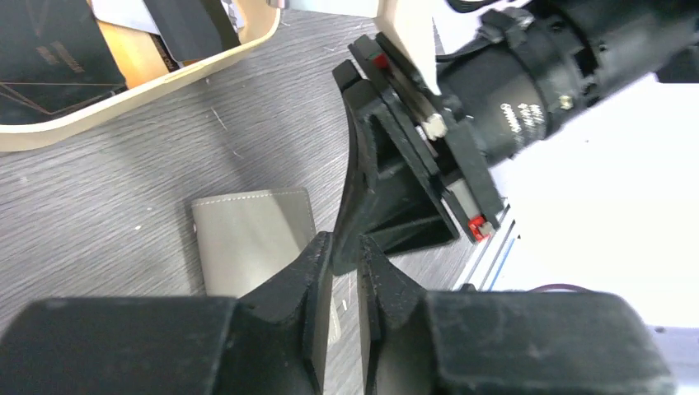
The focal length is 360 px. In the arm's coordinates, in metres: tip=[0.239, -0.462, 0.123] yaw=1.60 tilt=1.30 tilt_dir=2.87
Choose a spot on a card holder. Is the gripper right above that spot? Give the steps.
Card holder: at (255, 225)
Where the gripper would land: (235, 260)
Error right in the picture ≈ 0.010 m
Error up in the picture ≈ 0.022 m
Picture right, in the arm's axes = (cos(yaw), sin(yaw)) = (cos(1.60), sin(1.60)) = (-0.029, 1.000)
Picture up, in the arm's axes = (-sin(yaw), cos(yaw)) = (-1.000, -0.029)
Move = error right · picture right + error up · picture up = 0.010 · (-0.029, 1.000) + 0.022 · (-1.000, -0.029) = (-0.022, 0.009) m
New position = tip + move = (0.239, -0.462) + (-0.022, 0.009) = (0.217, -0.453) m
Length of the move = √((-0.022)² + 0.009²) = 0.024 m
Lined up (within 0.02 m)? 0.024 ≥ 0.02, so no
